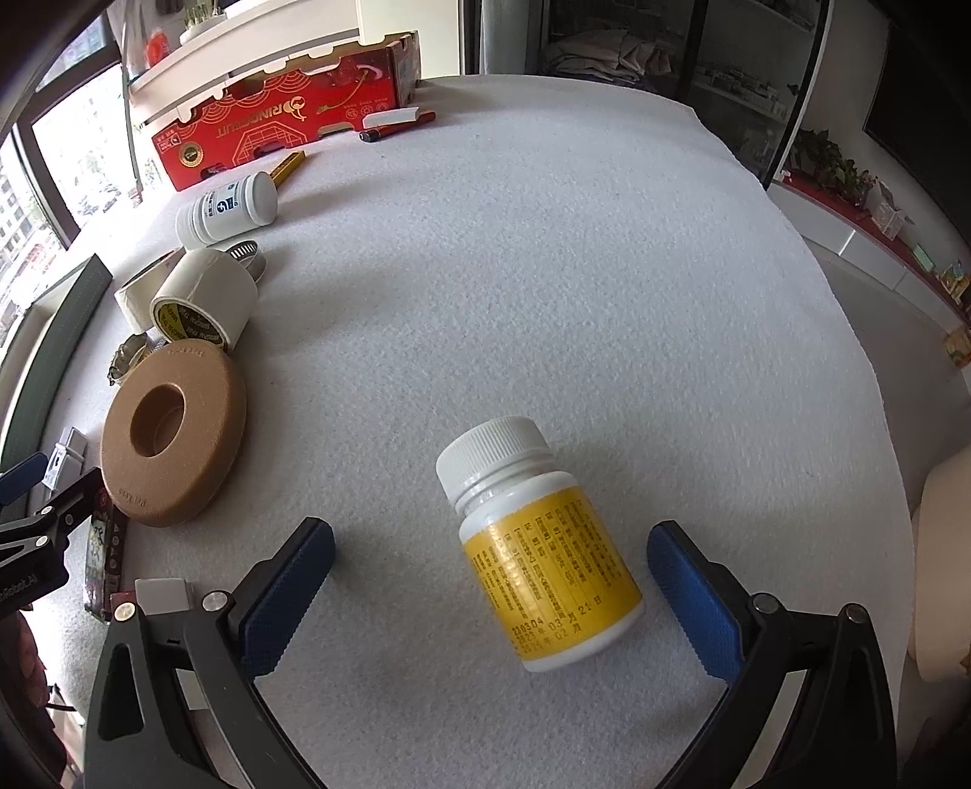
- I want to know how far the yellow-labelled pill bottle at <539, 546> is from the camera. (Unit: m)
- Roughly 0.076 m from the viewpoint.
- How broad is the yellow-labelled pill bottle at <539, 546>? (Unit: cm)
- It's about 3.2 cm across.
